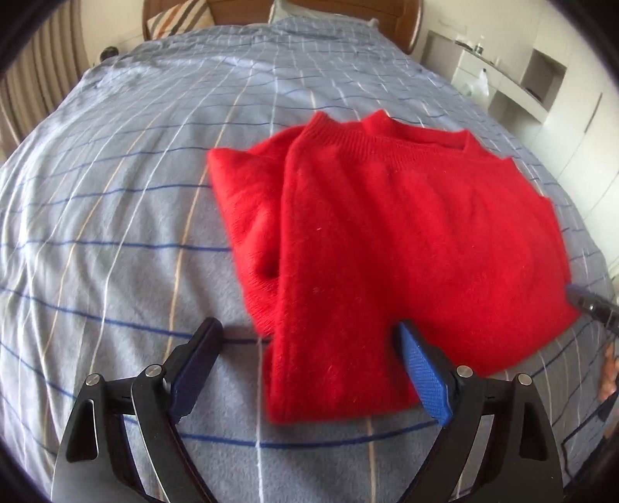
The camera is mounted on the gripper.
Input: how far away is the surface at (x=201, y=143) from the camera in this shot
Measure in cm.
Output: 18.6 cm.
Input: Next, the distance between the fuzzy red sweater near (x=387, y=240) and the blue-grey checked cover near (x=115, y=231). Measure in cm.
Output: 17.5 cm.
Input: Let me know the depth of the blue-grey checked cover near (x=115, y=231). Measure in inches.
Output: 5.0 in.
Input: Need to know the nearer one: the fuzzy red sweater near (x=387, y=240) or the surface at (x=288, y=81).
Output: The fuzzy red sweater near (x=387, y=240).
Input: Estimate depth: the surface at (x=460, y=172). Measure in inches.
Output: 7.8 in.
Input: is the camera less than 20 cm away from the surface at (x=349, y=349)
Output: Yep.
